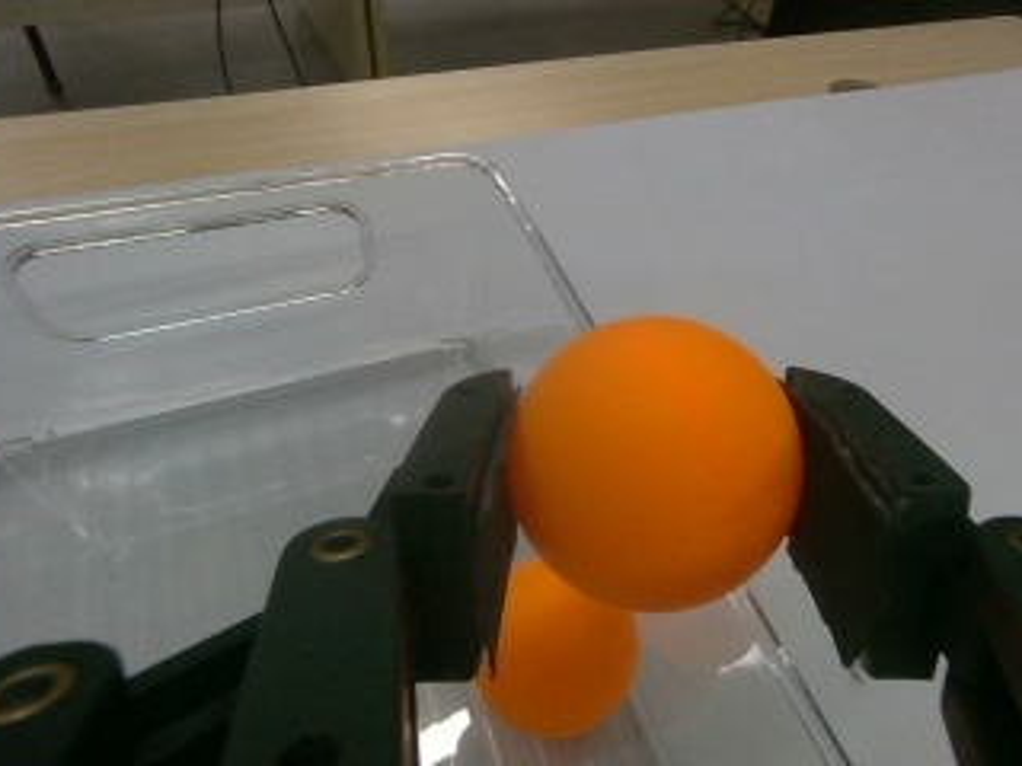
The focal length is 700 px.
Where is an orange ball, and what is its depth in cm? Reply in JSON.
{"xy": [653, 458], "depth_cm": 7.0}
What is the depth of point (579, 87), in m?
0.414
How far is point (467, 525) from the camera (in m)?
0.070
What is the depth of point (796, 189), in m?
0.340
